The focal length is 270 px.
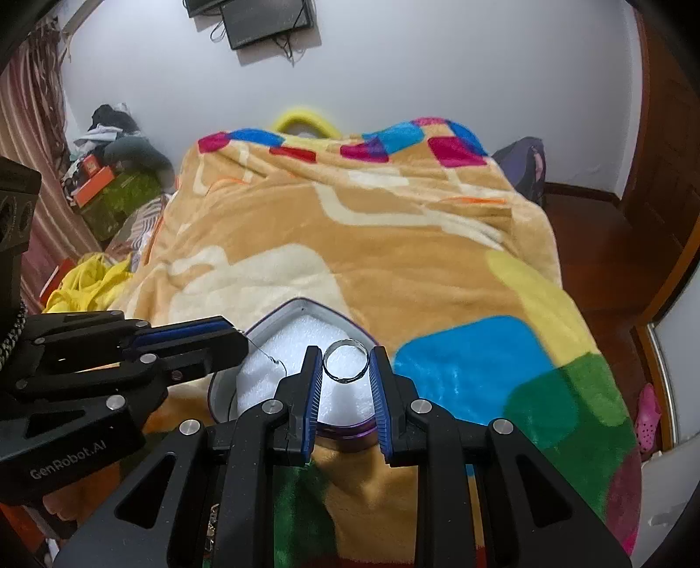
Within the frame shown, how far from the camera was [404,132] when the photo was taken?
54.3 cm

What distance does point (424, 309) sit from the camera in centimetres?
18.5

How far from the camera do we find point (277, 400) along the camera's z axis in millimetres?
79

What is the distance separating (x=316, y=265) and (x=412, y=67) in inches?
47.84

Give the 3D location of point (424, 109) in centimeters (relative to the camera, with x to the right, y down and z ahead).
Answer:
(39.6, -85.3, 103.1)

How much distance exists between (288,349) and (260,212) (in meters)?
0.180

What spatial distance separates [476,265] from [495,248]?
7.7cm

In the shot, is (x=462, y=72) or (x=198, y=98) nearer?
(x=462, y=72)

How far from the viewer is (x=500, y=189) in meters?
0.420

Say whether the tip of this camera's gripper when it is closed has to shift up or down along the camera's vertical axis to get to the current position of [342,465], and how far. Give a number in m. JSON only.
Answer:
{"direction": "down", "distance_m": 0.057}

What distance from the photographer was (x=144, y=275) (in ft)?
0.958

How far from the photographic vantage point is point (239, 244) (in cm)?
26.5

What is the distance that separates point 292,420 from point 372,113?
1.355 meters

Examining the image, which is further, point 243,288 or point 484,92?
point 484,92

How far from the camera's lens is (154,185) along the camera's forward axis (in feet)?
4.468

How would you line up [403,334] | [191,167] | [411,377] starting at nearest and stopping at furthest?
[411,377] → [403,334] → [191,167]

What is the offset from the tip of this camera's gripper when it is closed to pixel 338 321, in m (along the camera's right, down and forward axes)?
(-0.002, -0.017, 0.036)

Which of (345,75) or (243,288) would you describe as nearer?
(243,288)

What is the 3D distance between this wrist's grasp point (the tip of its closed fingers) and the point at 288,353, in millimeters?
46

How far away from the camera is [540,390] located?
12.5 centimetres

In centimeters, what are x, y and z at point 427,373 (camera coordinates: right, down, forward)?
(5.3, 5.2, 15.4)

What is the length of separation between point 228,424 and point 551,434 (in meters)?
0.166

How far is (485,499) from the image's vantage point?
4.9cm

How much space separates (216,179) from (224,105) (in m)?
0.993

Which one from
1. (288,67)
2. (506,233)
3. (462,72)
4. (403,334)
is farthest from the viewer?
(288,67)

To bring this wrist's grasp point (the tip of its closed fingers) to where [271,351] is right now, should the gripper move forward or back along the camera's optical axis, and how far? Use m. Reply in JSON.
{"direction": "forward", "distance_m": 0.034}

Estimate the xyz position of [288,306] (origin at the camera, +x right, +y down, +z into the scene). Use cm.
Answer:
(-3.4, 1.1, 17.7)
